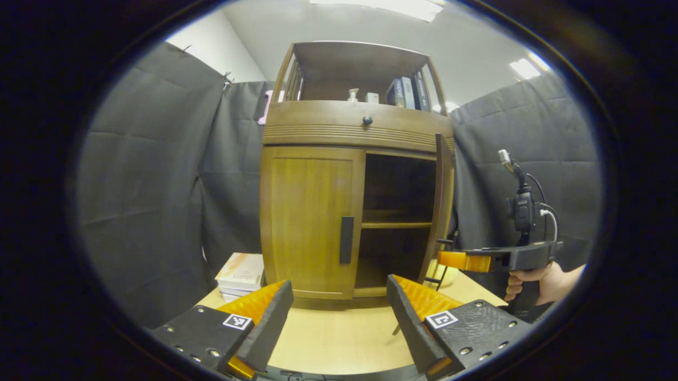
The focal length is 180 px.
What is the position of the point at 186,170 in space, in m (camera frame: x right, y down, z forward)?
(-0.713, -0.113, 0.593)

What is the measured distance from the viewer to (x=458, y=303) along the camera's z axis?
0.07 meters

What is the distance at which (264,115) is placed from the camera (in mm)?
724

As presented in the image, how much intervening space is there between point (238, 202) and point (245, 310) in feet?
2.43

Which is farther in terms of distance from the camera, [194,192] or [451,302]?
[194,192]

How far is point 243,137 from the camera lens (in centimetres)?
70.1

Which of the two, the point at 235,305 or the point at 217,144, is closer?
the point at 235,305

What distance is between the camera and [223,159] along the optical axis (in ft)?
2.21

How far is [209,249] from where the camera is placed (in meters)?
0.66

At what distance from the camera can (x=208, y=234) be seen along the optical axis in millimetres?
659

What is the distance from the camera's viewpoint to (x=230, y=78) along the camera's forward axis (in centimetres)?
67.4

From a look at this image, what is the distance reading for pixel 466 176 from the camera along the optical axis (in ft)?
2.68

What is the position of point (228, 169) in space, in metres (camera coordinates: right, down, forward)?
(-0.500, -0.111, 0.684)

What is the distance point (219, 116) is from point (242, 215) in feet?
1.89

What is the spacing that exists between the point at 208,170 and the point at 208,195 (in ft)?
0.44

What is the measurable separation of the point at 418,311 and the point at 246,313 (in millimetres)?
99

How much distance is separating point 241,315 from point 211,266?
92.8 centimetres

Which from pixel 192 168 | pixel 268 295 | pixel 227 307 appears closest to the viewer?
pixel 227 307

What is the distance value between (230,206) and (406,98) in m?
0.83

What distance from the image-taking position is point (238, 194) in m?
0.70

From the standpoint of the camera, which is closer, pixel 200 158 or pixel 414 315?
pixel 414 315

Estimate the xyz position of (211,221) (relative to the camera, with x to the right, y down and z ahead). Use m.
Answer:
(-0.600, 0.162, 0.665)

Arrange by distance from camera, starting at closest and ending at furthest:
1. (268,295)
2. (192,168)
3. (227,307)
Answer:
1. (227,307)
2. (268,295)
3. (192,168)
